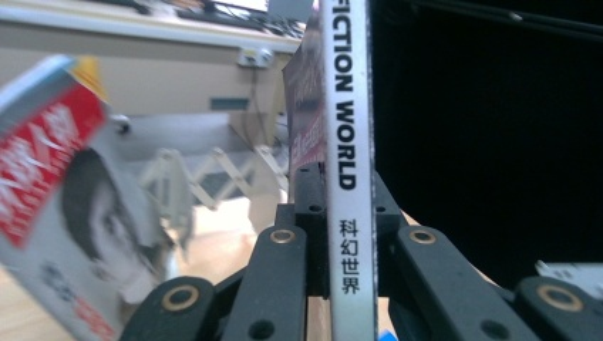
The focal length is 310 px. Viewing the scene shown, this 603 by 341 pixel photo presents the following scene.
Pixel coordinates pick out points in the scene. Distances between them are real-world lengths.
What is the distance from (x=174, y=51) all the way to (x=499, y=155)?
135.7 centimetres

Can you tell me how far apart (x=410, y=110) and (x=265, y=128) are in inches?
33.84

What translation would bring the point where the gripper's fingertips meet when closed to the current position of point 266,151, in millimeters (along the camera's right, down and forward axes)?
(-62, -35, 353)

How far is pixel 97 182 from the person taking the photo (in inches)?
11.38

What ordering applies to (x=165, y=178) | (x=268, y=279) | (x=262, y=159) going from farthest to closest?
(x=262, y=159) > (x=165, y=178) > (x=268, y=279)

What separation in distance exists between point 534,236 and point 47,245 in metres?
1.124

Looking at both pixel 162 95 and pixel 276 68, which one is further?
pixel 276 68

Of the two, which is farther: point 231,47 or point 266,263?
point 231,47

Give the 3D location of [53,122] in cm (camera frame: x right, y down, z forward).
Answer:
(-19.2, -3.6, 23.6)

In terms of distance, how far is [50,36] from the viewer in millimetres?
1108

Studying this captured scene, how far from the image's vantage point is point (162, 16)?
4.562ft

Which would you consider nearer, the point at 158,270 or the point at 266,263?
the point at 266,263

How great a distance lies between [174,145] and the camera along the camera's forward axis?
1.916 m

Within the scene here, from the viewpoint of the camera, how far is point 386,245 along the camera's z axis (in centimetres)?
7.9

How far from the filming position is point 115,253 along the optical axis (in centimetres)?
29.2

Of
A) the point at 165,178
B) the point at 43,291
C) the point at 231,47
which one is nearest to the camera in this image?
the point at 43,291

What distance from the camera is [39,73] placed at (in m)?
0.234

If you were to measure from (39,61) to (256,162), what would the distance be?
47.02 inches

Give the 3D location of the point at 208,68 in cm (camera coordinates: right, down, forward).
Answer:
(-44.7, -48.9, 148.6)

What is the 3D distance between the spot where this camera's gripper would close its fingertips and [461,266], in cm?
5.6

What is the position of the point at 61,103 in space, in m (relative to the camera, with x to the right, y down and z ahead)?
(-0.195, -0.055, 0.249)

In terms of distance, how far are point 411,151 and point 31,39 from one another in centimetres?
155.9

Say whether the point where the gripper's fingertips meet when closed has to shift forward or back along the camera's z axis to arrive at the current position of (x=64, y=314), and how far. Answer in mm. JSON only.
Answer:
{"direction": "forward", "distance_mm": 88}

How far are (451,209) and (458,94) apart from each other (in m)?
0.450

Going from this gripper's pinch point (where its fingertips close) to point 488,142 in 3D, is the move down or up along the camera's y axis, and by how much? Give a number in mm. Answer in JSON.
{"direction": "up", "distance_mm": 100}

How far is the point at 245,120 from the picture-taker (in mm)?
1776

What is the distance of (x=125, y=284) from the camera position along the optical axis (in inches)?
11.49
